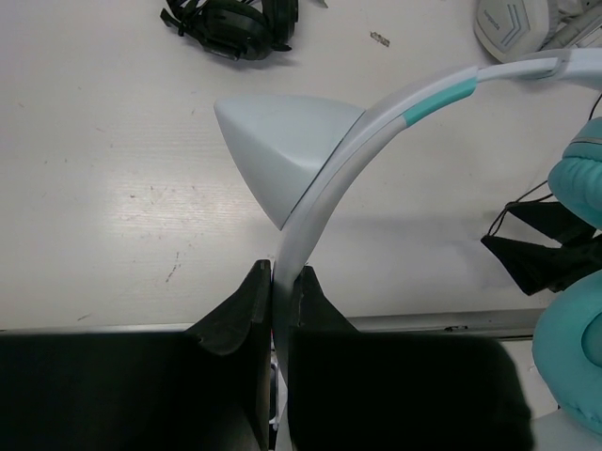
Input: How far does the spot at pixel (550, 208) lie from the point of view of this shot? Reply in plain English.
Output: From where the picture was taken, the spot at pixel (550, 208) is about 42.3 cm away.
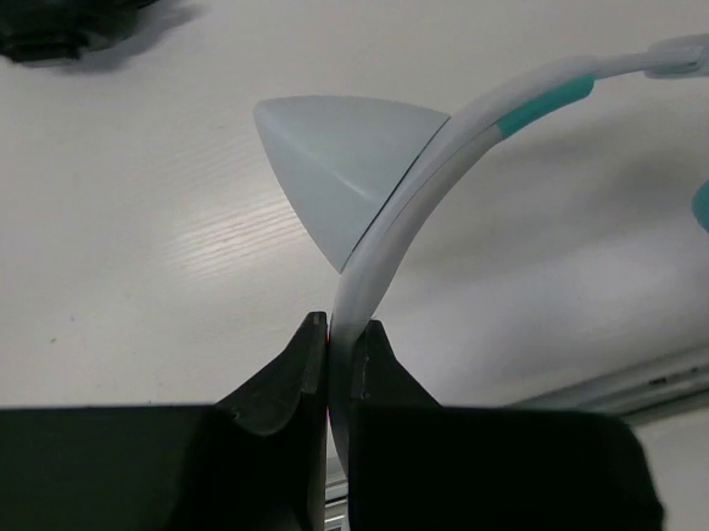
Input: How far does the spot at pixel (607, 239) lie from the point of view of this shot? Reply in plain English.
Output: From where the picture was taken, the spot at pixel (607, 239) is about 32.7 cm away.
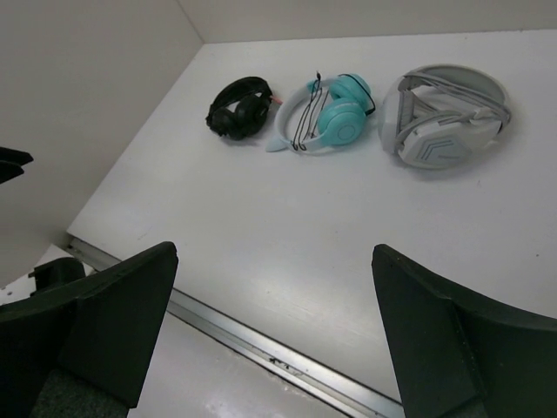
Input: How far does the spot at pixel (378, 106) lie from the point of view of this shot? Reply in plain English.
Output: From where the picture was taken, the spot at pixel (378, 106) is about 67.7 cm away.
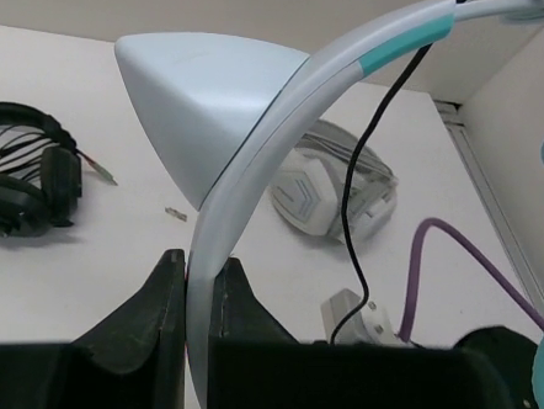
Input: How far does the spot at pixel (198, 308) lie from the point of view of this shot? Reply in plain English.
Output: From where the picture was taken, the spot at pixel (198, 308) is about 11.3 cm away.
